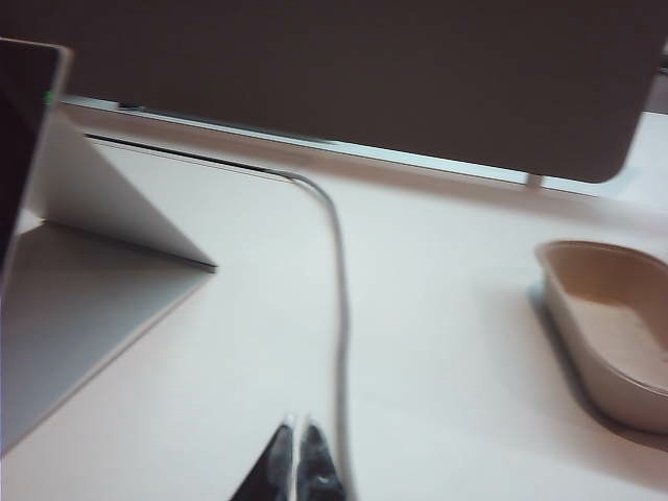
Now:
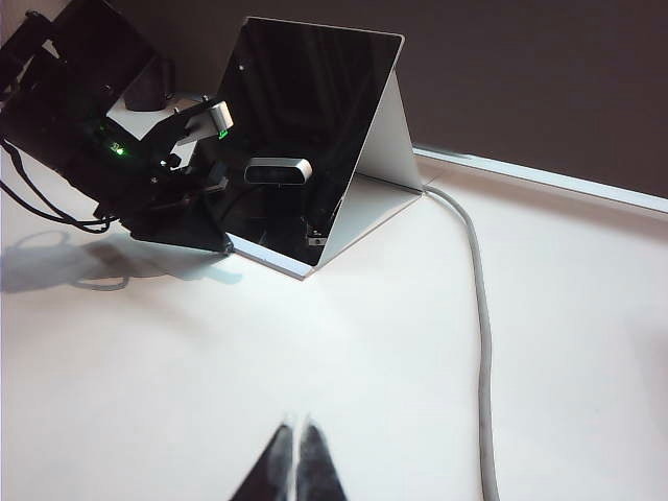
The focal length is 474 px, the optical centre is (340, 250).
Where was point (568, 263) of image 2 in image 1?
[424, 236]
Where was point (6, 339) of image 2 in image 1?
out of view
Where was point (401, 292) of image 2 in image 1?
[265, 282]
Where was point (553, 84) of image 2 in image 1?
[401, 68]
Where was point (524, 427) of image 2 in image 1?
[380, 394]
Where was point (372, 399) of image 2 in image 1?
[231, 393]
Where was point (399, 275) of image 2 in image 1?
[263, 264]
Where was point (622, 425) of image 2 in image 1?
[467, 377]
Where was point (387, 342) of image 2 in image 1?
[249, 333]
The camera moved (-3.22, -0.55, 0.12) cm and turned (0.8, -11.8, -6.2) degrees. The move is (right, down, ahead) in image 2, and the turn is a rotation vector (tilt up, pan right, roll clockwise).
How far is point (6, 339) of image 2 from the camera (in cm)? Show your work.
In image 1: out of view, so can't triangulate
Depth ≈ 29.8 cm
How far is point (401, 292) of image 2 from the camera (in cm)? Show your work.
In image 1: (265, 282)
Lens distortion: small
With the camera's turn undone = (265, 282) rotated by (-0.8, 11.8, 6.2) degrees = (360, 285)
Parallax in x = 360 − 401 = -41 px
Pixels from centre = 360 − 340 = 20 px
Depth = (focal length × move right − pixels from centre × move ahead) ÷ parallax = (474 × (-3.22) − 20 × 0.12) ÷ (-41) = (-1526.28 − 2.4) ÷ (-41) = -1528.68 ÷ (-41) = 37.3 cm
